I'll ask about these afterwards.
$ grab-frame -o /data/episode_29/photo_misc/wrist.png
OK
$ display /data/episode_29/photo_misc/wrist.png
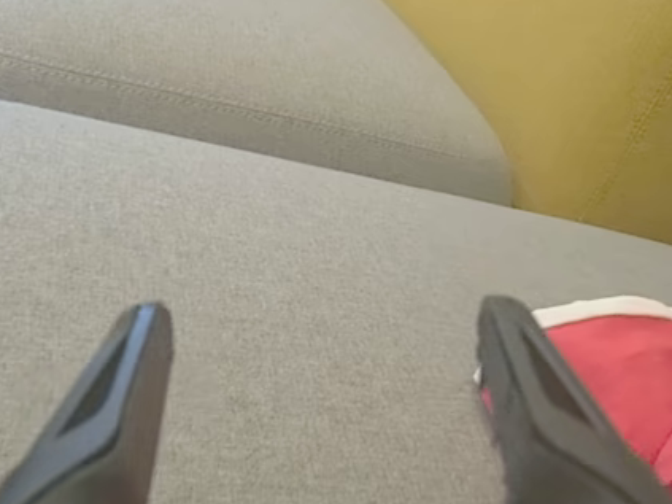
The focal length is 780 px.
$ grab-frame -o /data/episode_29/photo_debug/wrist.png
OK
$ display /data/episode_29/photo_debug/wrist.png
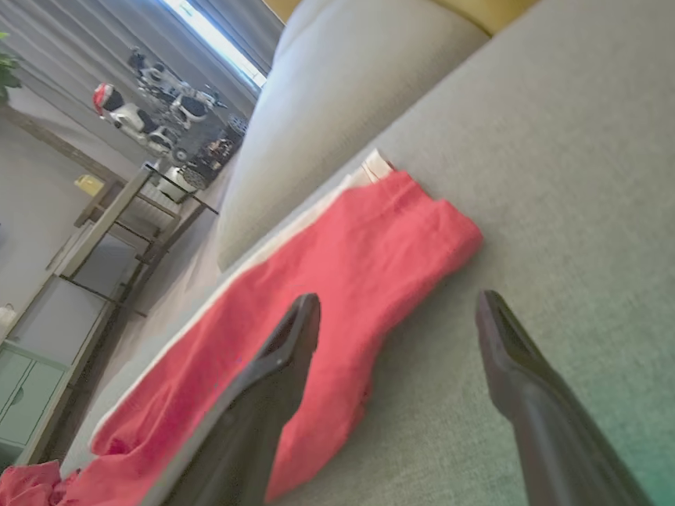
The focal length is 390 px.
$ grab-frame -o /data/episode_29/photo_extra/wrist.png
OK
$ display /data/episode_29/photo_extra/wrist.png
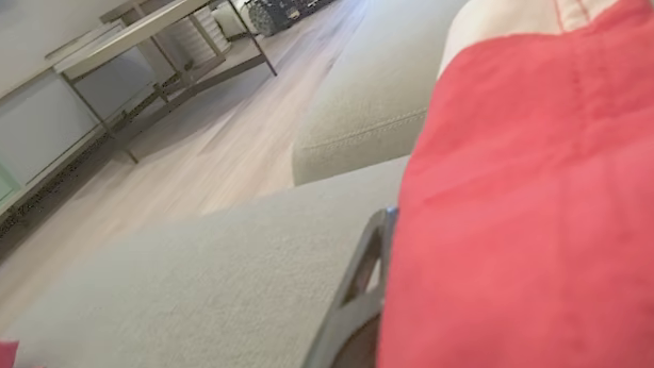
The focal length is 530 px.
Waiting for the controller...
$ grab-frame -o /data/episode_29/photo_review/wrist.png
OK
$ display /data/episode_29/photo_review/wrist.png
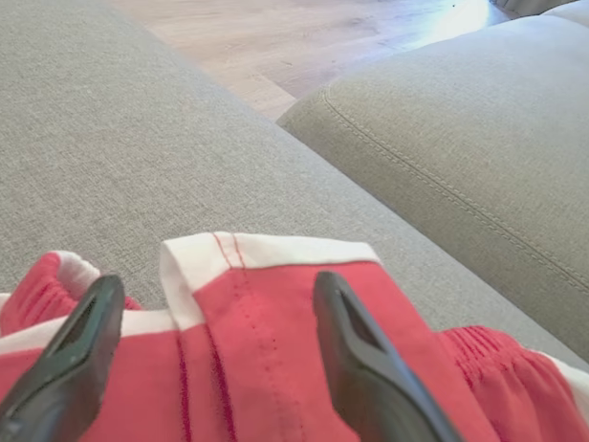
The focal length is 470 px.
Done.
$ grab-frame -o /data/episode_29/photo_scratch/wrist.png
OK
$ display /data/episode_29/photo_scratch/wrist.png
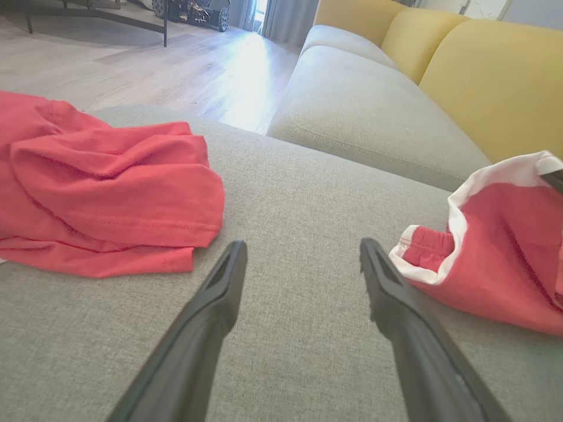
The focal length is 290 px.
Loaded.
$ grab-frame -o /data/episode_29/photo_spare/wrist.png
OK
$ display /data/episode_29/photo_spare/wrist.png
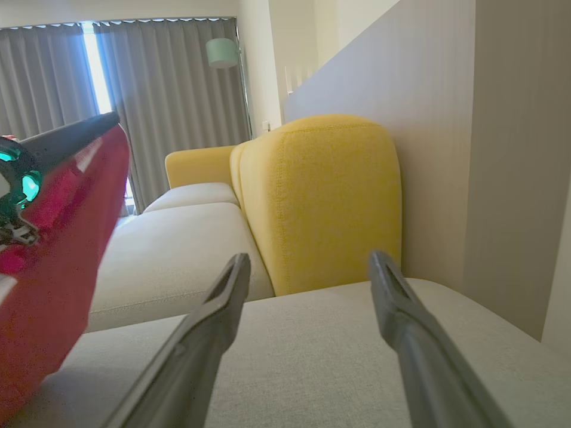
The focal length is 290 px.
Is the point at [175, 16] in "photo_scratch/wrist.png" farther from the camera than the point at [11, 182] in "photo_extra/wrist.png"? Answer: yes
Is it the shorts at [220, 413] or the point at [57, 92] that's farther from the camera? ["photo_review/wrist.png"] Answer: the point at [57, 92]
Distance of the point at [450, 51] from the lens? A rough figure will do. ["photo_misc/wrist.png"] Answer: 98 centimeters
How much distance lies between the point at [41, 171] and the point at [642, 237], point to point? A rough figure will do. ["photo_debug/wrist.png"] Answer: 391 centimeters
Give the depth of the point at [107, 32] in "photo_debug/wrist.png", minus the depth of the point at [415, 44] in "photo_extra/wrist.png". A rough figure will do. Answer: 274 centimeters
